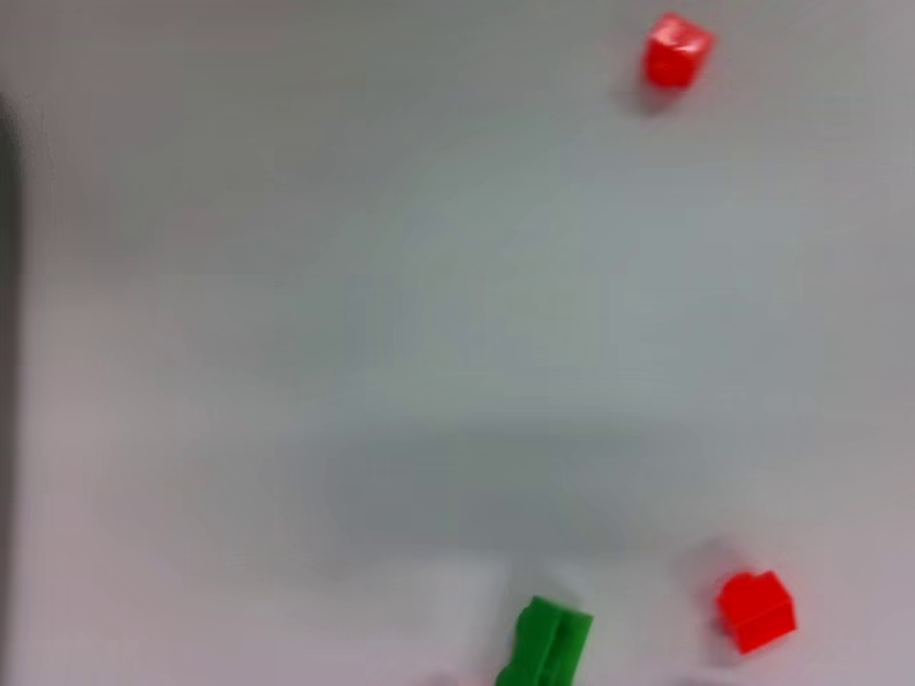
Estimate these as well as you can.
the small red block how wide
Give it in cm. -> 1.8
